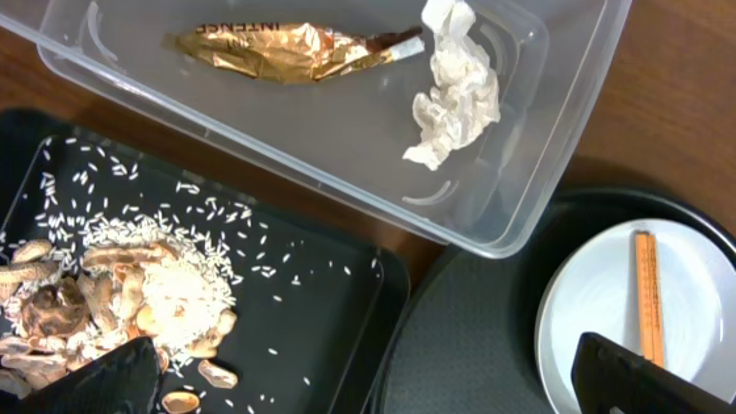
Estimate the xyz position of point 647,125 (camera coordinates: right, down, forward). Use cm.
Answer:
(23.6, -6.9, 35.7)

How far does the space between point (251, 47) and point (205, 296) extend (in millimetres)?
170

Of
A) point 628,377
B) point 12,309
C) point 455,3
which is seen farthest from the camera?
point 12,309

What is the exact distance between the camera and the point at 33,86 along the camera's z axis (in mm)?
284

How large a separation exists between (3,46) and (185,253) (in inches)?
7.12

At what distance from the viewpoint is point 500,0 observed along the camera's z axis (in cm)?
32.0

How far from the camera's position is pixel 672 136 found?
36.1cm

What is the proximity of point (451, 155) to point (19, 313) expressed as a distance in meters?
0.31

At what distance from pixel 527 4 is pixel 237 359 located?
0.33m

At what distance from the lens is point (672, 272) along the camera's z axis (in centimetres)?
35.0

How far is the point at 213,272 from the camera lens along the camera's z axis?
297 mm

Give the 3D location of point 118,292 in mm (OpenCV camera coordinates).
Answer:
(-165, 57, 282)

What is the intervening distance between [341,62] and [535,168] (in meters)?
0.14

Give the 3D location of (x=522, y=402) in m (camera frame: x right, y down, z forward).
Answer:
(0.123, 0.156, 0.337)

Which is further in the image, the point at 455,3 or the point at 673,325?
the point at 673,325

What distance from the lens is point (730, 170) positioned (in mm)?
370

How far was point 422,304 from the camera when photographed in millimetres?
323

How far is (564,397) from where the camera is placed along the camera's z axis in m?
0.34

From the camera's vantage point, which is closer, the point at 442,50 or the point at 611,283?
the point at 442,50

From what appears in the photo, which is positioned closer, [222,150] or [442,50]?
[442,50]

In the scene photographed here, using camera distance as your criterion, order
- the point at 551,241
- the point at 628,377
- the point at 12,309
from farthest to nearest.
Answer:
the point at 551,241 > the point at 12,309 > the point at 628,377

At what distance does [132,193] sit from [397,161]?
186 millimetres

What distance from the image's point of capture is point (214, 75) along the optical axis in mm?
298
